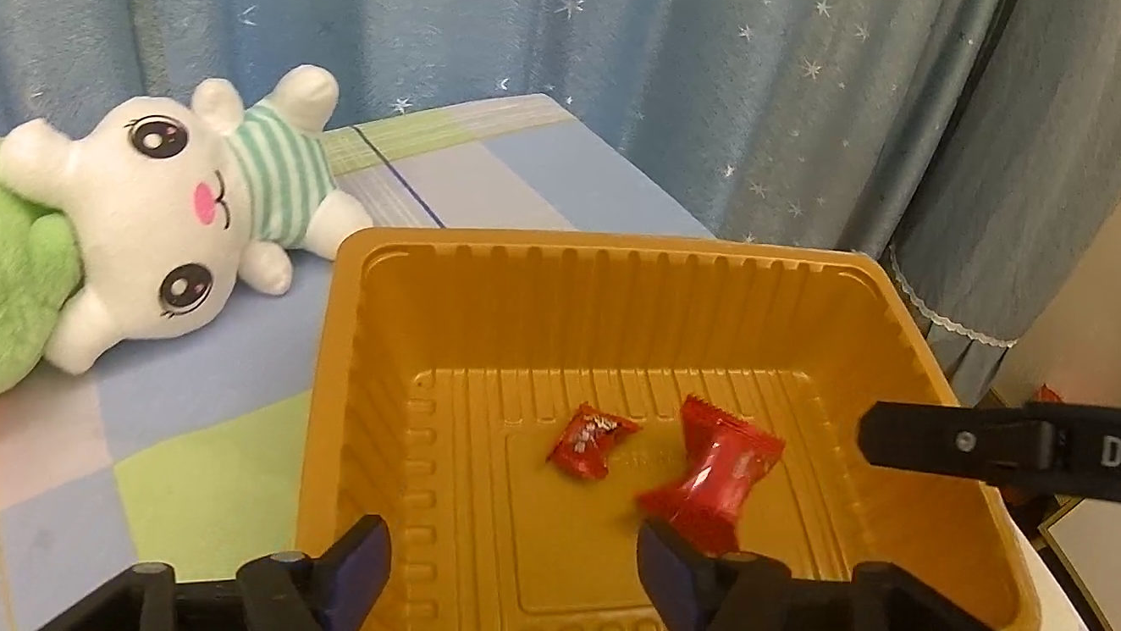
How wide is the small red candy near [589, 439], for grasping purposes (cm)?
Best guess: 2.3 cm.
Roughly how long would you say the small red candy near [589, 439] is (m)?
Roughly 0.033 m.
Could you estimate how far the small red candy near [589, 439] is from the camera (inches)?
Around 10.5 in.
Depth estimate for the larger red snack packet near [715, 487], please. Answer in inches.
9.5 in.
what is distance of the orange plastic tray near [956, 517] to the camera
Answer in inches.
About 8.7 in.
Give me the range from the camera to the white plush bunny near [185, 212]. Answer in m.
Its depth is about 0.258 m.
